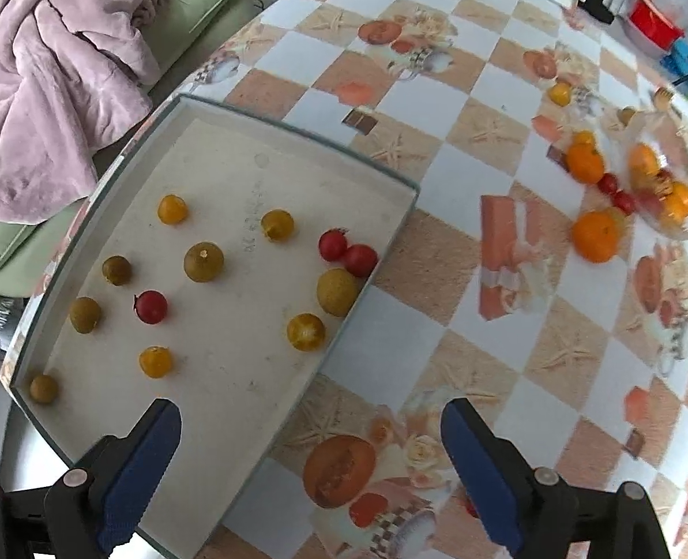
* **farther target (the point at (292, 487), the point at (52, 162)):** the point at (52, 162)
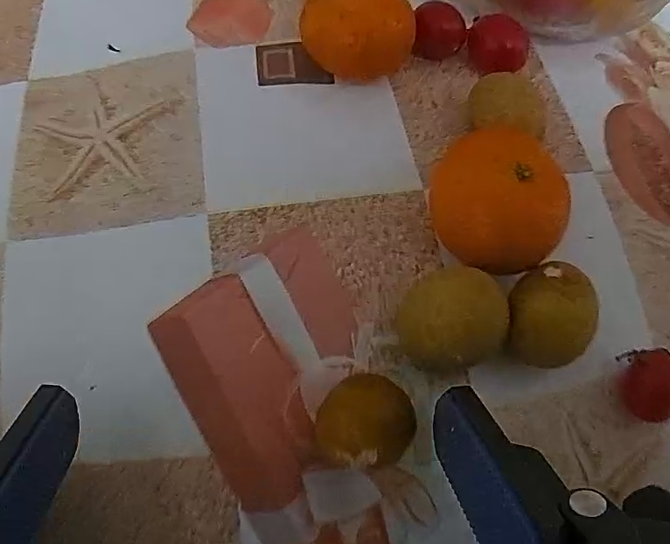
* **farther target (the point at (294, 156), the point at (170, 496)):** the point at (294, 156)
